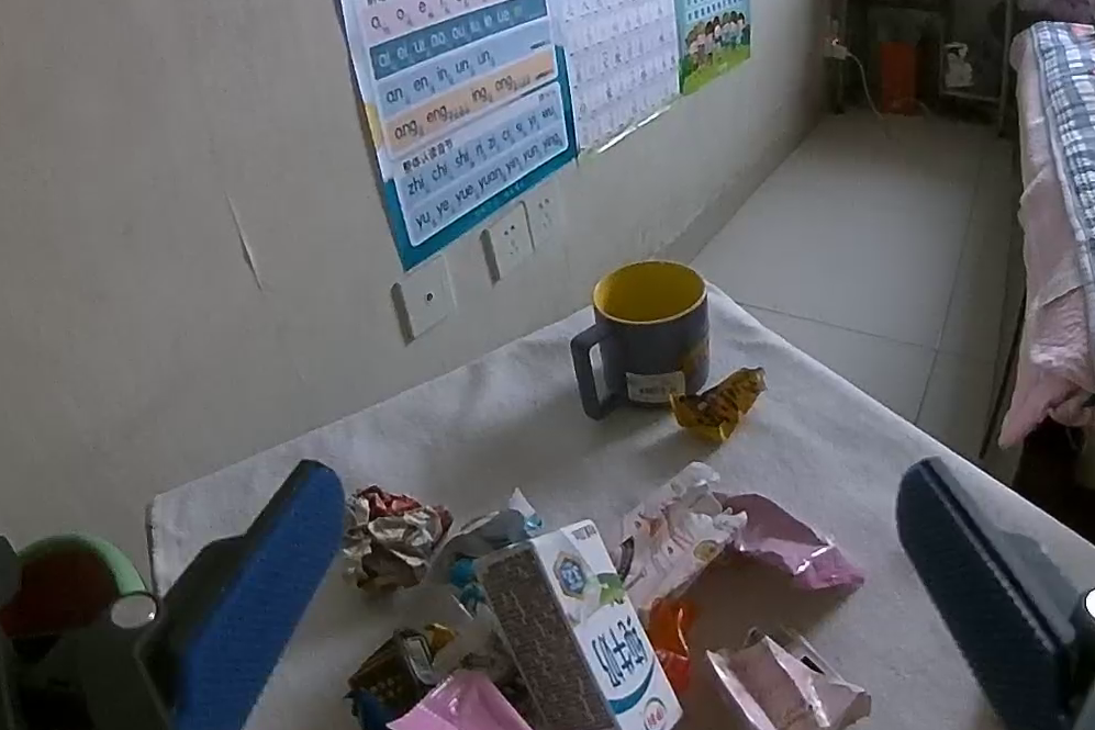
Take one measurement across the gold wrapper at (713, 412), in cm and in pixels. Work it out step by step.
Real size ≈ 6.5 cm
Endpoints: (681, 427), (762, 391)
Size in pixels = √((762 - 681)² + (427 - 391)²) = 89 px
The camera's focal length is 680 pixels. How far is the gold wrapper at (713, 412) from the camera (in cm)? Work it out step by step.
Distance from the camera = focal length · real size / size in pixels = 680 · 6.5 / 89 = 49.7 cm
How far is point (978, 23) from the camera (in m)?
2.118
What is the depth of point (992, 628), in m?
0.071
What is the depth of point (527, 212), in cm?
102.7
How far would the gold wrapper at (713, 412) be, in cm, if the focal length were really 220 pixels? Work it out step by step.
Distance from the camera = focal length · real size / size in pixels = 220 · 6.5 / 89 = 16.1 cm
